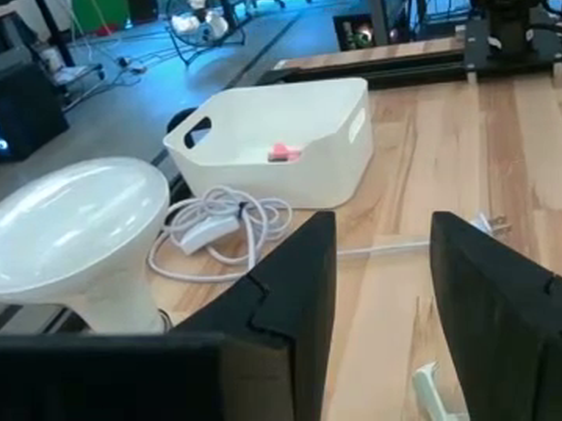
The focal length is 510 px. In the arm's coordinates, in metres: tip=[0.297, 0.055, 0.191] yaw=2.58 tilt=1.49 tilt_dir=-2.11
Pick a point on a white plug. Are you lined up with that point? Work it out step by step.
White plug: pixel (219, 226)
Going straight down, the gripper lands: below the picture
Error right in the picture ~ -0.159 m
Error up in the picture ~ 0.291 m
Picture right, in the arm's axes = (cos(yaw), sin(yaw)) = (cos(2.58), sin(2.58)) = (-0.846, 0.533)
Picture up, in the arm's axes = (-sin(yaw), cos(yaw)) = (-0.533, -0.846)
Move = error right * picture right + error up * picture up = -0.159 * (-0.846, 0.533) + 0.291 * (-0.533, -0.846) = (-0.021, -0.331) m
Target = tip + move = (0.297, 0.055) + (-0.021, -0.331) = (0.276, -0.276) m
Distance to move = sqrt((-0.021)**2 + (-0.331)**2) = 0.332 m
Lined up (within 0.02 m)? 0.332 >= 0.02, so no
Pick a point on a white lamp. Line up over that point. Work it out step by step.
White lamp: pixel (57, 249)
Going straight down, the gripper lands: below the picture
Error right in the picture ~ -0.143 m
Error up in the picture ~ 0.083 m
Picture right, in the arm's axes = (cos(yaw), sin(yaw)) = (cos(2.58), sin(2.58)) = (-0.846, 0.533)
Picture up, in the arm's axes = (-sin(yaw), cos(yaw)) = (-0.533, -0.846)
Move = error right * picture right + error up * picture up = -0.143 * (-0.846, 0.533) + 0.083 * (-0.533, -0.846) = (0.077, -0.146) m
Target = tip + move = (0.297, 0.055) + (0.077, -0.146) = (0.374, -0.091) m
Distance to move = sqrt(0.077**2 + (-0.146)**2) = 0.165 m
Lined up to begin with (within 0.02 m)? 0.165 >= 0.02, so no
